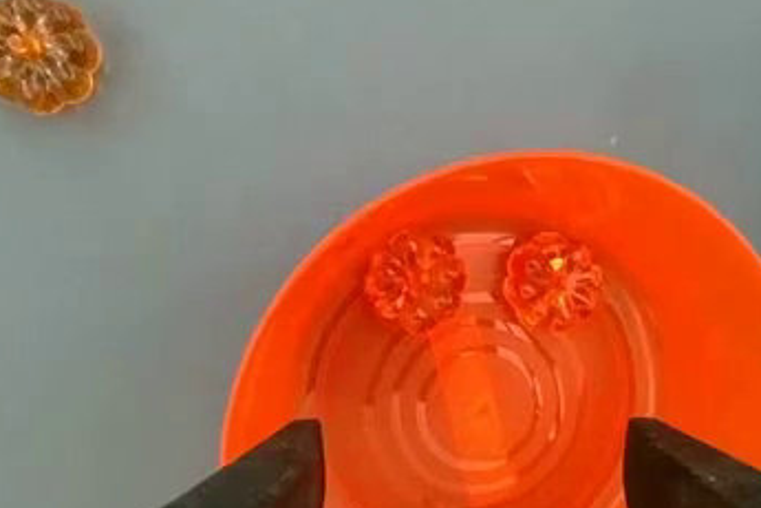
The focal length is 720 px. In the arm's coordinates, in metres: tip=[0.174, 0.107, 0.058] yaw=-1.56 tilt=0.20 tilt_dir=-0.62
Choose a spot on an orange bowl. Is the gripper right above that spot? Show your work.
Orange bowl: at (517, 414)
Spot straight below the gripper: (420, 359)
Error right in the image ≈ 0.025 m
Error up in the image ≈ -0.015 m
Image right, in the arm's axes = (cos(yaw), sin(yaw)) = (cos(-1.56), sin(-1.56)) = (0.011, -1.000)
Image up, in the arm's axes = (-sin(yaw), cos(yaw)) = (1.000, 0.011)
Move = error right * image right + error up * image up = 0.025 * (0.011, -1.000) + (-0.015) * (1.000, 0.011) = (-0.015, -0.025) m
Goal = tip + move = (0.174, 0.107) + (-0.015, -0.025) = (0.159, 0.082) m
Length of the move = sqrt((-0.015)^2 + (-0.025)^2) = 0.029 m
Lined up (within 0.02 m)? 0.029 >= 0.02, so no
